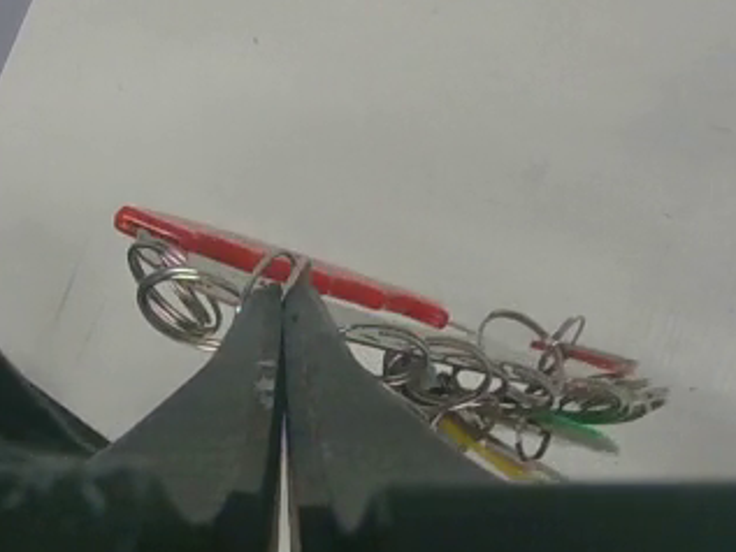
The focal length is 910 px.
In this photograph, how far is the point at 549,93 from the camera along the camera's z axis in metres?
0.445

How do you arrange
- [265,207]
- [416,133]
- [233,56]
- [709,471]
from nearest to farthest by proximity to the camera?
[709,471] < [416,133] < [265,207] < [233,56]

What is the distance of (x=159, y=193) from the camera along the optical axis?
59.3 cm

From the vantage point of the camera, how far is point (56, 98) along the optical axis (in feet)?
2.277

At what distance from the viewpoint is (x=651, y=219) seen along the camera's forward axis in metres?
0.403

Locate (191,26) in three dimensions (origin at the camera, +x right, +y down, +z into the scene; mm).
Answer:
(-124, -176, 617)

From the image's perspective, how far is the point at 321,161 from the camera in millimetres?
519

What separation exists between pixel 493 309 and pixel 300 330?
1.058 feet

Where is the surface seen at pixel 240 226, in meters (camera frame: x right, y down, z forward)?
(-0.078, -0.031, 0.544)

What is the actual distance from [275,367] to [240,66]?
50.0 centimetres

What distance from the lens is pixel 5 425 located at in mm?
177

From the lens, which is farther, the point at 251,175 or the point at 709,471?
the point at 251,175

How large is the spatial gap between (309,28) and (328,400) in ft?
1.587

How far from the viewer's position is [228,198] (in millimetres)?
554

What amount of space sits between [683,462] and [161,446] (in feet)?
1.081

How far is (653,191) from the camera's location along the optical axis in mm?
405

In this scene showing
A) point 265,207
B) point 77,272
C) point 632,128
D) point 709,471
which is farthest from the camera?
point 77,272

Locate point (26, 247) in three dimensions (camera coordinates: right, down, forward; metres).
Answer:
(-0.259, -0.022, 0.668)

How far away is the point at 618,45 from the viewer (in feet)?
1.412

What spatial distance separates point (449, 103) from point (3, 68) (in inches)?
18.32

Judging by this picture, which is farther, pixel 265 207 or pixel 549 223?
pixel 265 207

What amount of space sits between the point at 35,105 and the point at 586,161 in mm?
475
